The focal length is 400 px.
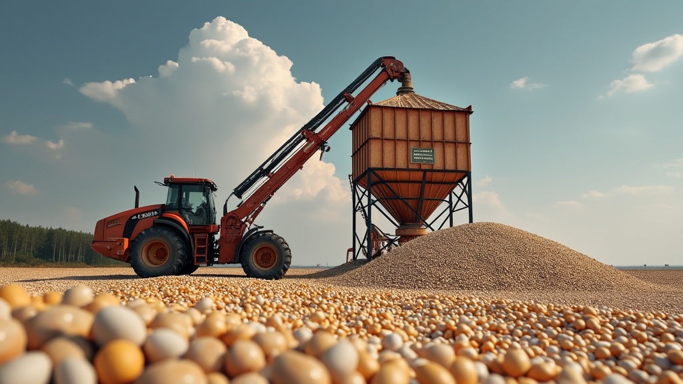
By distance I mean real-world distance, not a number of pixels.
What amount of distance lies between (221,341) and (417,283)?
309 inches

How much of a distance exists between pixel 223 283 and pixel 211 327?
5.85m

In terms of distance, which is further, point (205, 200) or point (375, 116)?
point (375, 116)

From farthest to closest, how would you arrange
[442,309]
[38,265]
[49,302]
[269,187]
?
[38,265] → [269,187] → [442,309] → [49,302]

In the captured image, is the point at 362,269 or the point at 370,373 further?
the point at 362,269

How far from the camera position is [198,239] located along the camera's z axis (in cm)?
1052

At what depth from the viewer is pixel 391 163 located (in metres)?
14.6

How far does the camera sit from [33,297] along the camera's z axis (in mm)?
2736

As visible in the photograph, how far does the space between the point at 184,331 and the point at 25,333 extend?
0.70m

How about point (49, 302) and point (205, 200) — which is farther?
point (205, 200)

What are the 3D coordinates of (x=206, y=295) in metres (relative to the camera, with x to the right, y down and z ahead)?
(-1.95, 1.50, 5.78)

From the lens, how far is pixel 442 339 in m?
3.55

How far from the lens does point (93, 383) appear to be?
5.33 feet

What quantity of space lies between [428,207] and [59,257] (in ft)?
135

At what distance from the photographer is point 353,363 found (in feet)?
6.05

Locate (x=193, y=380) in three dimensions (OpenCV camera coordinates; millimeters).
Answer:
(-570, 726, 1539)

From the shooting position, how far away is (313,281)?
10.9 meters

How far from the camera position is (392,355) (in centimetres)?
238

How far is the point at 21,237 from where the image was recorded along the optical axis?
130 ft

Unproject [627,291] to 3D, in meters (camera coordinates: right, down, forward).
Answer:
(6.59, 2.29, 9.21)

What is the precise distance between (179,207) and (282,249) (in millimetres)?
2966

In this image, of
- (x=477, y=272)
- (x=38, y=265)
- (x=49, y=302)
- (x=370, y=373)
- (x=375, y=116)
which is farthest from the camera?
(x=38, y=265)

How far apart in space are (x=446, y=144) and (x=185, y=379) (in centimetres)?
1445
